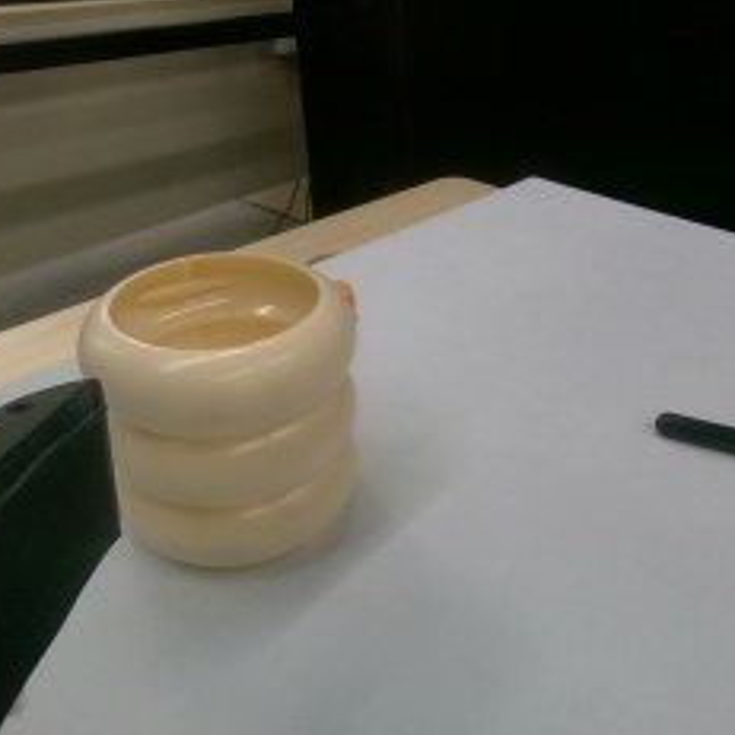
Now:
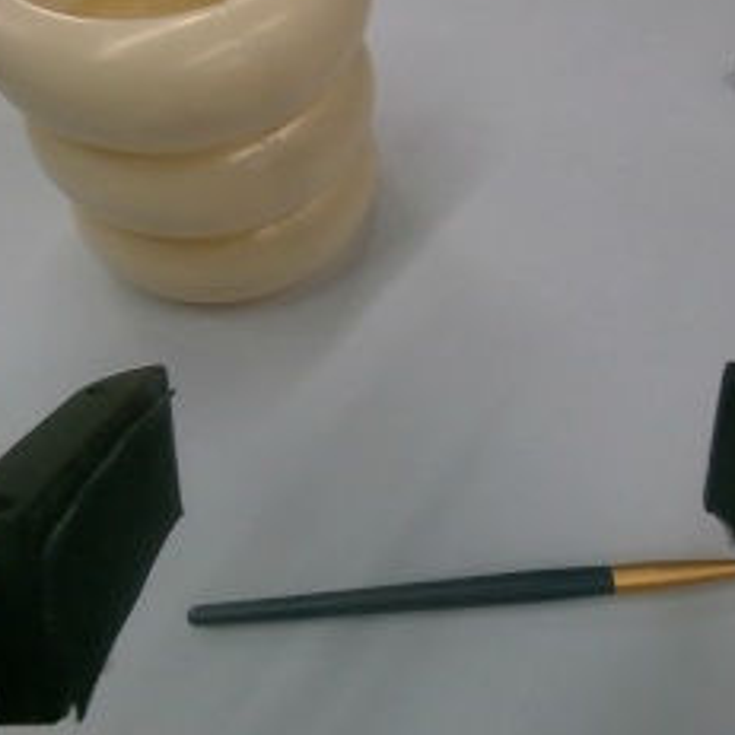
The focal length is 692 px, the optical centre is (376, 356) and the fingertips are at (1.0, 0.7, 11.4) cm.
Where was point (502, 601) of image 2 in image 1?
out of view
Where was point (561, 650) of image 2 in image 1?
out of view
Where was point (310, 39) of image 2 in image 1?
[304, 370]
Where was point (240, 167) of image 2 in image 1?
[244, 455]
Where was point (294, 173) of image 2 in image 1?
[285, 465]
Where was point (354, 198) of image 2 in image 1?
[333, 492]
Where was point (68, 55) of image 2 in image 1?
[142, 369]
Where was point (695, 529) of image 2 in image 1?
out of view
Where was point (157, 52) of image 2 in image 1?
[201, 371]
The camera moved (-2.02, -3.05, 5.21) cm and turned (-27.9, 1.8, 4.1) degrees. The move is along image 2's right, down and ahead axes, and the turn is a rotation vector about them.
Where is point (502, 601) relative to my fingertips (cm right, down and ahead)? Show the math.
In image 1: out of view, so can't triangulate
Depth by eye ≈ 18.0 cm
Right of the camera = (x − centre x) × depth / focal length = (502 − 376) × 18.0 / 692 = 3.3 cm
Down from the camera = (y − centre y) × depth / focal length = (601 − 356) × 18.0 / 692 = 6.4 cm
Offset = (right, down, depth) − fingertips = (3.3, 6.4, 18.0) − (1.0, 0.7, 11.4) = (2.3, 5.7, 6.6) cm
If I closed now, would that point be between the fingertips? no
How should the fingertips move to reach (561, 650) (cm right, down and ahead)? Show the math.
In image 1: out of view, so can't triangulate
Depth by eye ≈ 17.5 cm
Right of the camera = (x − centre x) × depth / focal length = (561 − 376) × 17.5 / 692 = 4.7 cm
Down from the camera = (y − centre y) × depth / focal length = (650 − 356) × 17.5 / 692 = 7.4 cm
Offset = (right, down, depth) − fingertips = (4.7, 7.4, 17.5) − (1.0, 0.7, 11.4) = (3.7, 6.7, 6.1) cm
If I closed now, would that point be between the fingertips? no
